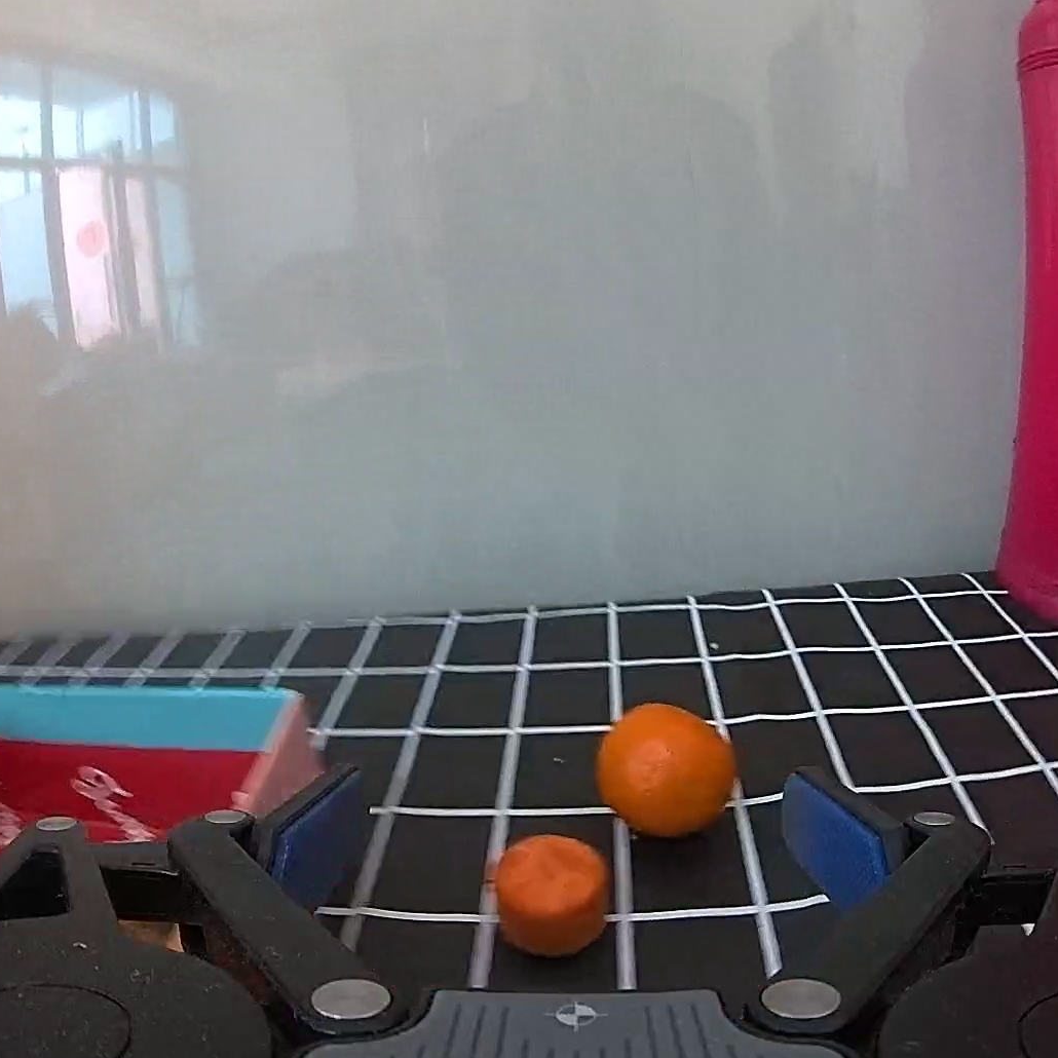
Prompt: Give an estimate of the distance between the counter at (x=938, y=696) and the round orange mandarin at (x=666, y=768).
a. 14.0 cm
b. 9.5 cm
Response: a.

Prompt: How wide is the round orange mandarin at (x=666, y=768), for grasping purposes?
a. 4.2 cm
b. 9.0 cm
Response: a.

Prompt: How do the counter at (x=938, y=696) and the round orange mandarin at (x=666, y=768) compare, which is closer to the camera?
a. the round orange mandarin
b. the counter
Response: a.

